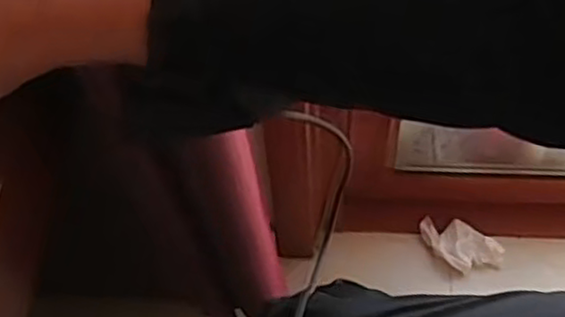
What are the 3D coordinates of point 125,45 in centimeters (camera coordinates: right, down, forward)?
(-7.3, -5.3, 33.5)

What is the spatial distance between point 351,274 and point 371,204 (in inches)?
4.72

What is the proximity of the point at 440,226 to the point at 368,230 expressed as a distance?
117 millimetres

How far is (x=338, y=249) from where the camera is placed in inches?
45.63

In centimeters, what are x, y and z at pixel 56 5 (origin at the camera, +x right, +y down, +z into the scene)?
(-10.1, -6.9, 32.3)

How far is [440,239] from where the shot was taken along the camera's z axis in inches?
45.06

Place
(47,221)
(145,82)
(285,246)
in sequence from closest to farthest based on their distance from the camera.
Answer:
(145,82)
(47,221)
(285,246)

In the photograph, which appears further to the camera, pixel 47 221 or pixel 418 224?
pixel 418 224

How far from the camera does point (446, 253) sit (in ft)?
3.730

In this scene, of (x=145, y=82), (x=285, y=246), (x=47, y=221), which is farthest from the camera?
(x=285, y=246)

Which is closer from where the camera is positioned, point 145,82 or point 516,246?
point 145,82

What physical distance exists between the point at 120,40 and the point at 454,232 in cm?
91.3

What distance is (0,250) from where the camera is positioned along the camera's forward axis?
104.4 centimetres

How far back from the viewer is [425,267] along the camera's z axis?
1.136 meters

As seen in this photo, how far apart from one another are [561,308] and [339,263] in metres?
0.685

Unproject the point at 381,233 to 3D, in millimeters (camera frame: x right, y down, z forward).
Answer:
(163, 124, 1169)

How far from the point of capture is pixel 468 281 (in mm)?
1126

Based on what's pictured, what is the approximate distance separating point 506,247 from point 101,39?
95.3 centimetres

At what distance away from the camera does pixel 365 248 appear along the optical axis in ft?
3.802

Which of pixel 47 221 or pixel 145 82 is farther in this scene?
pixel 47 221

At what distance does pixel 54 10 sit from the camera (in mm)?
322

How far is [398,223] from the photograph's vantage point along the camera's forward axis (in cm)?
117.3

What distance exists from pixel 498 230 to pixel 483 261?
0.219 ft
